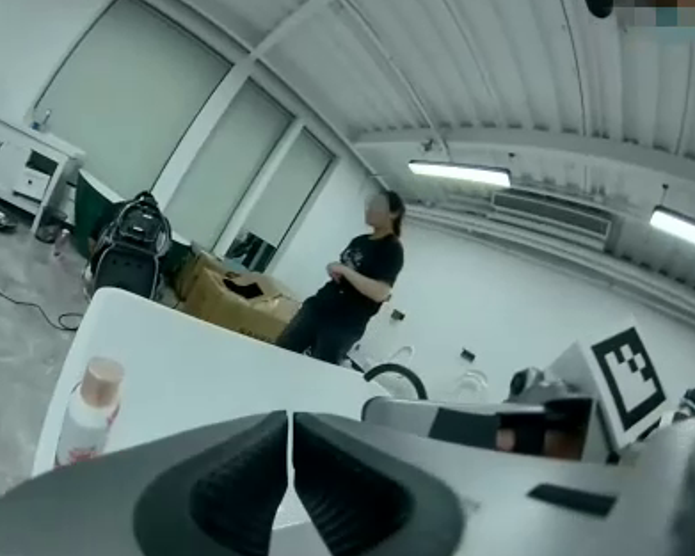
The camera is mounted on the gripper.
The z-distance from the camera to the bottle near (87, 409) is 14cm.
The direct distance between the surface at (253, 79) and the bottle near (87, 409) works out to 381cm.
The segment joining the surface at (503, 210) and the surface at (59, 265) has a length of 453cm.
